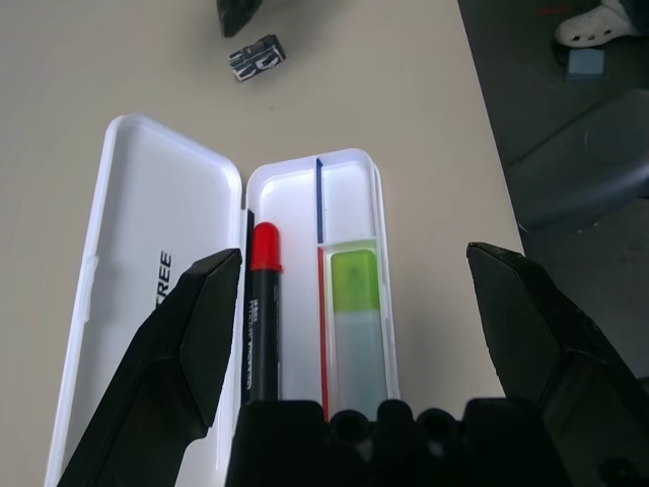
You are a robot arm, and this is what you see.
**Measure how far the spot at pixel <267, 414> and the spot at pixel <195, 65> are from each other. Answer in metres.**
0.341 metres

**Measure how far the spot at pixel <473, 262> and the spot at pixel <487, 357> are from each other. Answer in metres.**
0.110 metres

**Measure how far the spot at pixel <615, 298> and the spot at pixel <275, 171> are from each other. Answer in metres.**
0.908 metres

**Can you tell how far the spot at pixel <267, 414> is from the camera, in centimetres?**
6.5 centimetres

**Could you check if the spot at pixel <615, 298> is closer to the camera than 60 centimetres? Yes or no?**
no

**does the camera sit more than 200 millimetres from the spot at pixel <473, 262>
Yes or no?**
no

